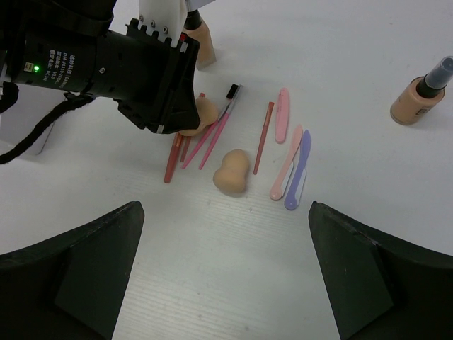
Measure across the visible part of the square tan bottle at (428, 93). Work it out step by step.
Real size ≈ 3.5 cm
Opposite edges: (415, 79), (437, 104)
Size in pixels = √((437 - 415)² + (104 - 79)²) = 33 px
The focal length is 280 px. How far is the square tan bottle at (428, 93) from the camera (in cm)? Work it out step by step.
Distance = focal length × real size / size in pixels = 280 × 3.5 / 33 = 29.7 cm
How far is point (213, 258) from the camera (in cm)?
32.8
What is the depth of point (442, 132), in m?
0.334
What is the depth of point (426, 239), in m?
0.302
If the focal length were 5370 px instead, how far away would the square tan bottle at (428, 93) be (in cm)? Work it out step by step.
Distance = focal length × real size / size in pixels = 5370 × 3.5 / 33 = 569.5 cm
